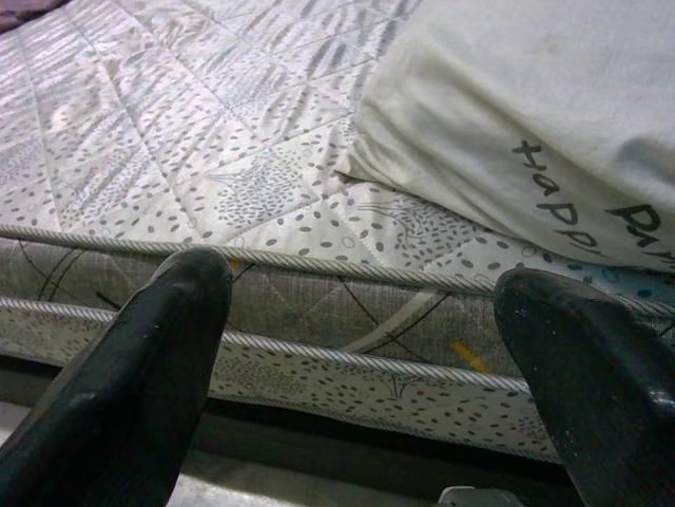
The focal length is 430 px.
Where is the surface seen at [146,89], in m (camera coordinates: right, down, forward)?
(-0.254, -0.212, 0.553)

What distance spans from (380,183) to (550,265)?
0.149m

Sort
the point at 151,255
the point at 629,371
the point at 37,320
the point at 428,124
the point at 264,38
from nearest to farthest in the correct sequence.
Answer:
the point at 629,371 < the point at 428,124 < the point at 151,255 < the point at 37,320 < the point at 264,38

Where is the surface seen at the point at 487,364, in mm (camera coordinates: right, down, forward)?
(104, 80, 302)

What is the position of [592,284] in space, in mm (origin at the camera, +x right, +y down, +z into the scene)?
(162, 21, 274)

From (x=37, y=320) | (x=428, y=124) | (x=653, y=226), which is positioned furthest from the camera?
(x=37, y=320)

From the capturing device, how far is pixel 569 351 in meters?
0.073

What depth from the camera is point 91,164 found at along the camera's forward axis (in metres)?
0.441

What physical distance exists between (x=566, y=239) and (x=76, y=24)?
0.929 meters

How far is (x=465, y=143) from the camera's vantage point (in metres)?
0.275

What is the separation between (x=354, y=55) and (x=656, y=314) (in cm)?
45.1

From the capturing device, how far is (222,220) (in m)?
0.354

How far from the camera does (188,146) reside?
17.39 inches

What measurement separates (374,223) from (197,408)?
0.857 ft

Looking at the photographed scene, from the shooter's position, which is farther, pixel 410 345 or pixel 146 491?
pixel 410 345

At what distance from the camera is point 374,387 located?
1.174 feet

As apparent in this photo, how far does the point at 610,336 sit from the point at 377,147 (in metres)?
0.300

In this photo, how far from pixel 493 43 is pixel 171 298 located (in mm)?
252

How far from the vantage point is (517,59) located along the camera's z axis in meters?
0.238

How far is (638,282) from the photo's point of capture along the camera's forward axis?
269mm

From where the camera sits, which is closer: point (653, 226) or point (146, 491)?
point (146, 491)

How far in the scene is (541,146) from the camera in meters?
0.228

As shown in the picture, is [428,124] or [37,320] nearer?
[428,124]
